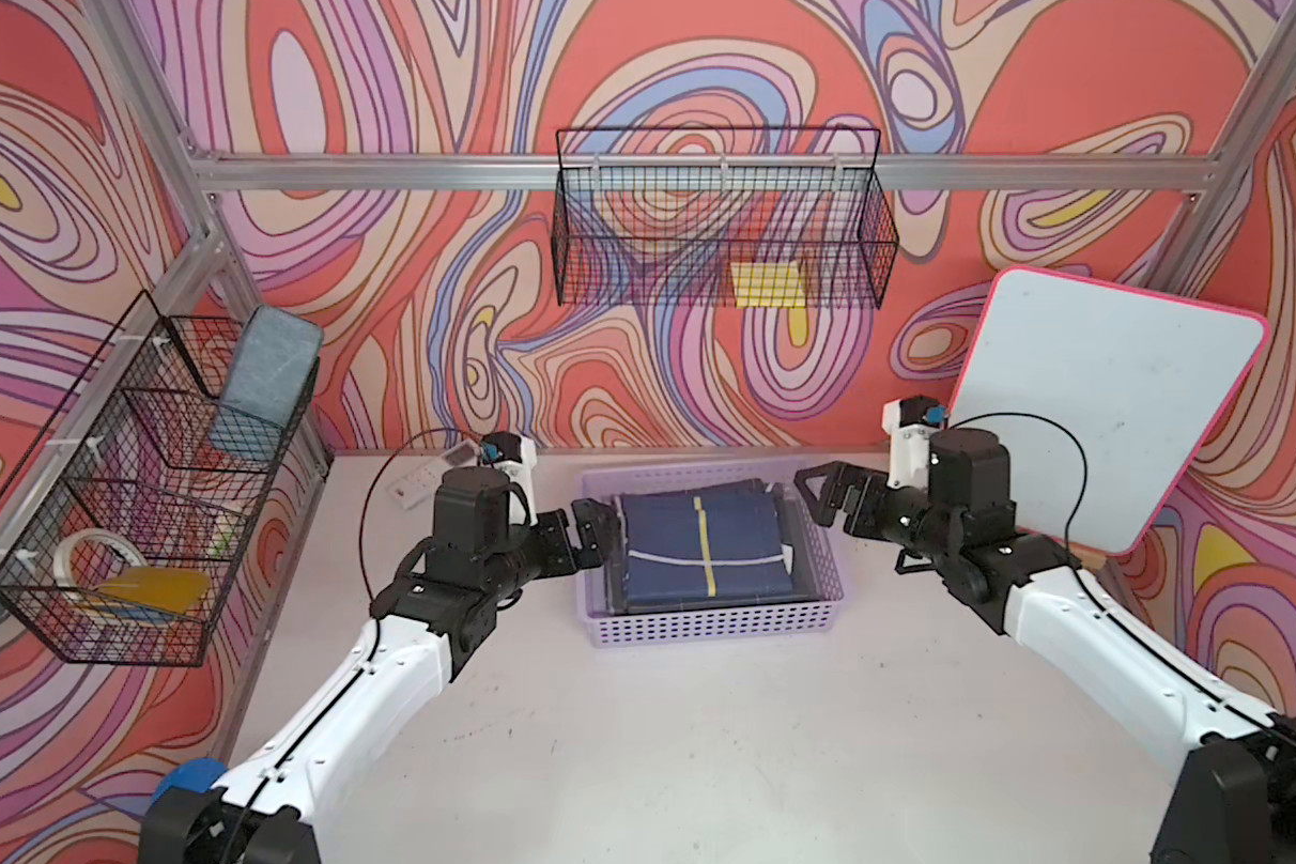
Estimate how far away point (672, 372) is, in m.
1.160
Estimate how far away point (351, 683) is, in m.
0.521
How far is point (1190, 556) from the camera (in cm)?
98.2
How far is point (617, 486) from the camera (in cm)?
114.6
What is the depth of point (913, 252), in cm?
101.9
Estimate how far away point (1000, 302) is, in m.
0.897
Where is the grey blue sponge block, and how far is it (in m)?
(276, 356), 0.822 m
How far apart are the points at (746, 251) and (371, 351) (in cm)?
54.6
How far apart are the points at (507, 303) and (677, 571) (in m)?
0.435
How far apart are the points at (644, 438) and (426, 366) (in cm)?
34.8
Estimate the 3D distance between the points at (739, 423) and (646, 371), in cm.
17.8
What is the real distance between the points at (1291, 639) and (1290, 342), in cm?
31.4
